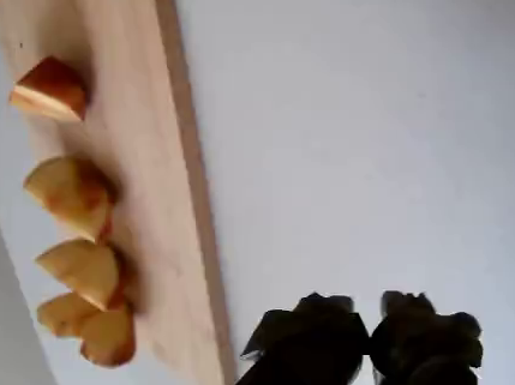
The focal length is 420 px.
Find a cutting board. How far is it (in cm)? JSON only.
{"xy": [96, 8], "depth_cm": 18.5}
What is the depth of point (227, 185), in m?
0.189
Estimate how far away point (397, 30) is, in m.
0.121
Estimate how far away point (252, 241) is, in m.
0.193
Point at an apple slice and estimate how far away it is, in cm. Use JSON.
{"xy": [51, 91], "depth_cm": 20.6}
